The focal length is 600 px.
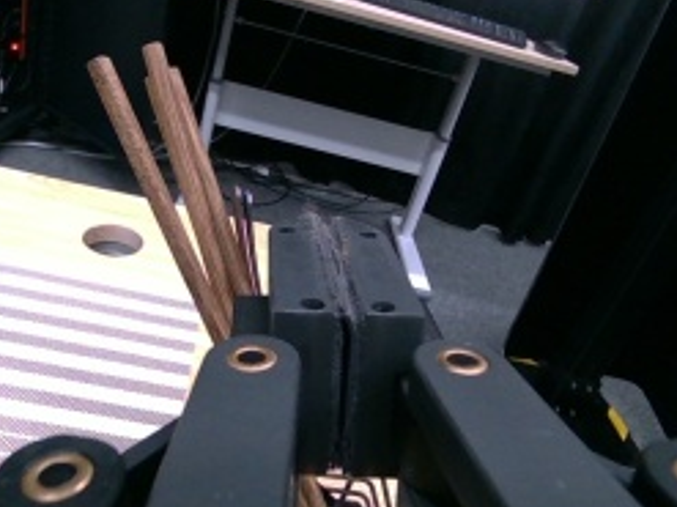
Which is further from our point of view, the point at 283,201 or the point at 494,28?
the point at 283,201

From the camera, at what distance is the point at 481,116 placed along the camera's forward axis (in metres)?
2.132

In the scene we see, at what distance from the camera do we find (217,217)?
0.207 m

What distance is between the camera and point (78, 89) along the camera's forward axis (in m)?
1.812

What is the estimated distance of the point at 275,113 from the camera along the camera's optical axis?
1.883 m

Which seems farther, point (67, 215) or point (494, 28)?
point (494, 28)

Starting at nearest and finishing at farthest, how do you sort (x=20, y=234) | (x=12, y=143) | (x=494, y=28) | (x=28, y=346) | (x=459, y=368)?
(x=459, y=368), (x=28, y=346), (x=20, y=234), (x=494, y=28), (x=12, y=143)

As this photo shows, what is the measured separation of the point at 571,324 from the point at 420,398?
144.3cm

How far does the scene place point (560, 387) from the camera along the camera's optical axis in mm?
1441

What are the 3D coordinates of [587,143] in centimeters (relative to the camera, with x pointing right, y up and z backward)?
(86.2, 38.4, -217.9)

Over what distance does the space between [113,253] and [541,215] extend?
207.6 cm

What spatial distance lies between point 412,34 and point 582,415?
964mm

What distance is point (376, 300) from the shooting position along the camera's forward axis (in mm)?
84

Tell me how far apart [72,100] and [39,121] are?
24.6cm

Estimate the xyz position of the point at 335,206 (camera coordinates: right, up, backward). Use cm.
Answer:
(-1.6, 17.0, -217.9)

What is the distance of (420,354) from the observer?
0.077 metres

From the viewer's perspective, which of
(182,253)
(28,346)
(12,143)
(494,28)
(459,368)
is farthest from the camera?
(12,143)

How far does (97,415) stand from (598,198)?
3.898 feet

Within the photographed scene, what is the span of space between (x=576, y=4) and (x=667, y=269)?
1.029 m

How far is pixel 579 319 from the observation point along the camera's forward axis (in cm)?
140.1

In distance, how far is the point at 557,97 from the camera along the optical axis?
6.892 feet

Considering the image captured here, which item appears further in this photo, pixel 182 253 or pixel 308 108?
pixel 308 108

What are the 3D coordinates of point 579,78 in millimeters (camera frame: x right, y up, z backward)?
(792, 584, -2064)
